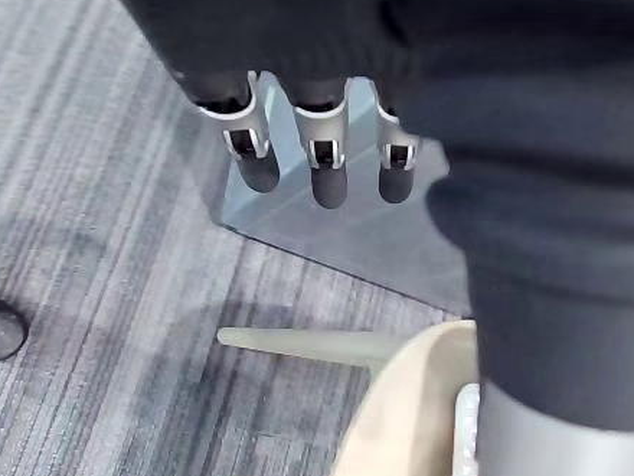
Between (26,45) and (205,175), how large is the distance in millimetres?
240

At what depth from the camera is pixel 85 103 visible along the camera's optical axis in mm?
596

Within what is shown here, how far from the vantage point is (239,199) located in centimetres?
61.5

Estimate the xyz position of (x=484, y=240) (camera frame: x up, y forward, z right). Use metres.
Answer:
(0.000, 0.059, 0.023)

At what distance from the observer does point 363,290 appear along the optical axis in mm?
744

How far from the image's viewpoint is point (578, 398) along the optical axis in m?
0.053

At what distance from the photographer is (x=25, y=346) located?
531 mm

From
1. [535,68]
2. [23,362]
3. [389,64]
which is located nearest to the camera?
[535,68]

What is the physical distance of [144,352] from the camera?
582mm

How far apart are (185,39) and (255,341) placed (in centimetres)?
49.9

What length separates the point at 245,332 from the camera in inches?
23.06

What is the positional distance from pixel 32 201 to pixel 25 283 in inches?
3.75

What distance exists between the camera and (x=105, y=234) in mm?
583

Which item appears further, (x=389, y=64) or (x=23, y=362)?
(x=23, y=362)

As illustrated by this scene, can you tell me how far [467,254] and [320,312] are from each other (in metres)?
0.646

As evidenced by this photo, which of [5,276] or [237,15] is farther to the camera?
[5,276]

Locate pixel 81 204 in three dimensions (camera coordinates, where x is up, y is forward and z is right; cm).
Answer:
(3.9, 57.7, -28.3)

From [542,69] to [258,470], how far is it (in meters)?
0.676

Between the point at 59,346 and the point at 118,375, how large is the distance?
0.072 metres

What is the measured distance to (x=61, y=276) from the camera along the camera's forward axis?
0.556 m

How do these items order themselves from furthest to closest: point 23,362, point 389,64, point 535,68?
point 23,362 > point 389,64 > point 535,68

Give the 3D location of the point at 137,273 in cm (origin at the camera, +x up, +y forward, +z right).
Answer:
(-4.8, 59.3, -22.7)
